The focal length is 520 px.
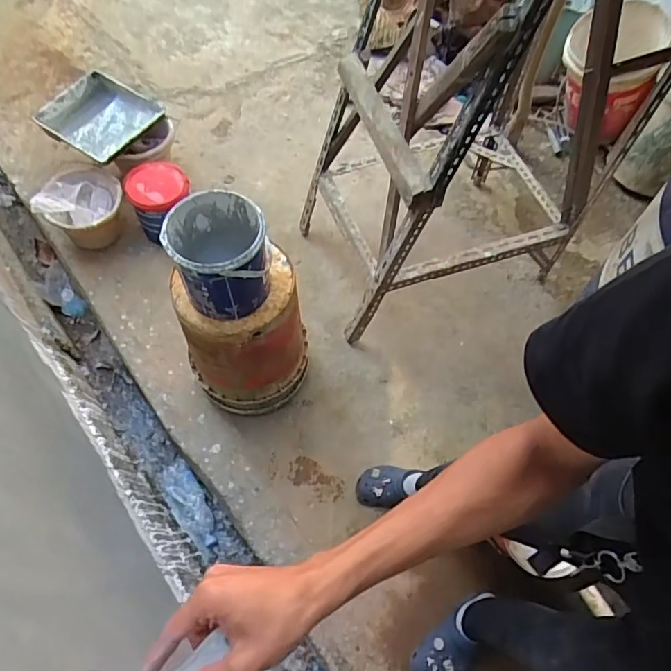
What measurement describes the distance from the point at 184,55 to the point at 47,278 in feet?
3.92

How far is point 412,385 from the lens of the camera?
1.61m

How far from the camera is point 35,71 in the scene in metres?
2.30

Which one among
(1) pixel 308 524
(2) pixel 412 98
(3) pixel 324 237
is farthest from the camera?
(3) pixel 324 237

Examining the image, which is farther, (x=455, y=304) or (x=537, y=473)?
(x=455, y=304)

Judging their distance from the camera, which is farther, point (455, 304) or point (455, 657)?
point (455, 304)

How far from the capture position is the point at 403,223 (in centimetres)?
121.2

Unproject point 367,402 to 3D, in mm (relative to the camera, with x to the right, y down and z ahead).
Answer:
(94, 199, 1561)

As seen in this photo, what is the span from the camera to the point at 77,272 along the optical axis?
1.76 m

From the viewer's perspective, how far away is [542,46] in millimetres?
1842

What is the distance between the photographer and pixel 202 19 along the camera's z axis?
2427mm

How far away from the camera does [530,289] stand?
5.914ft

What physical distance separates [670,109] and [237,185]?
1.55 metres

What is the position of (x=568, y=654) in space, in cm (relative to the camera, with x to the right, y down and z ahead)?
(32.5, 44.7, 73.4)

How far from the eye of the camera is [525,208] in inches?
79.04

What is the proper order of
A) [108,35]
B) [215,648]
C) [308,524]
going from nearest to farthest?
[215,648], [308,524], [108,35]

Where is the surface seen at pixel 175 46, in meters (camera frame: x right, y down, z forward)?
(-0.729, -1.321, 2.396)

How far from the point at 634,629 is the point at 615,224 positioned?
1896mm

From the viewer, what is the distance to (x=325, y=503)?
139.8 centimetres

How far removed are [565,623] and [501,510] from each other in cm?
51.7

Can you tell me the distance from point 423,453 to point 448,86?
950mm

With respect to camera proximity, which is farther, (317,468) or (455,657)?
(317,468)

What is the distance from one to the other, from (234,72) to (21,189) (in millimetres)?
1029
